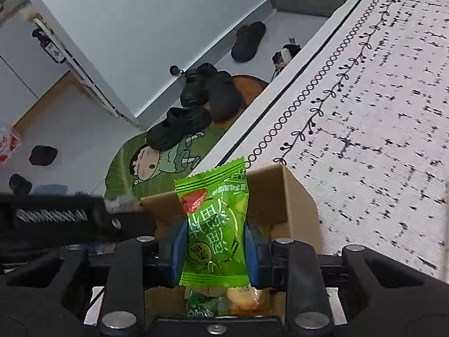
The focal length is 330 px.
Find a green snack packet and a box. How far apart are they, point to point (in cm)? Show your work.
Green snack packet: pixel (213, 197), depth ≈ 14.0 cm
Box: pixel (298, 218), depth ≈ 24.4 cm
Offset across the image ≈ 7.3 cm
Depth offset = 24.4 - 14.0 = 10.4 cm
Total distance = √(offset across the image² + depth offset²) = √(7.3² + 10.4²) = 12.7 cm
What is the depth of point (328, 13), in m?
1.38
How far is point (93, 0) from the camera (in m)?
1.11
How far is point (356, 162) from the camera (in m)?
0.34
